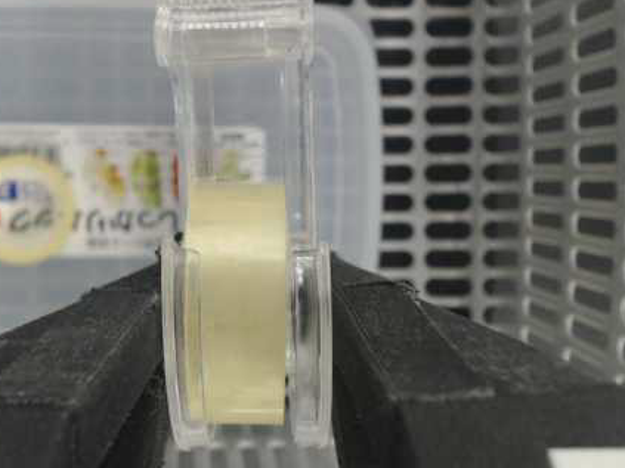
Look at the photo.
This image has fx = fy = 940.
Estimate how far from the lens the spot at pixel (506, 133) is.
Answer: In this image, the depth of the spot at pixel (506, 133) is roughly 47.1cm.
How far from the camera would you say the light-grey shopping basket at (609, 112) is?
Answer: Relative to the camera, the light-grey shopping basket at (609, 112) sits at a depth of 42.4cm.
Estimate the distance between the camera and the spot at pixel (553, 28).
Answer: The scene depth at the spot at pixel (553, 28) is 43.9cm.
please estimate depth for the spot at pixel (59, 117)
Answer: Measured from the camera, the spot at pixel (59, 117) is 37.1cm away.
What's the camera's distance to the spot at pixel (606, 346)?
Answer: Along the camera's viewing axis, the spot at pixel (606, 346) is 40.7cm out.
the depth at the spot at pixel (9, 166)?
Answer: From the viewpoint of this photo, the spot at pixel (9, 166) is 36.3cm away.
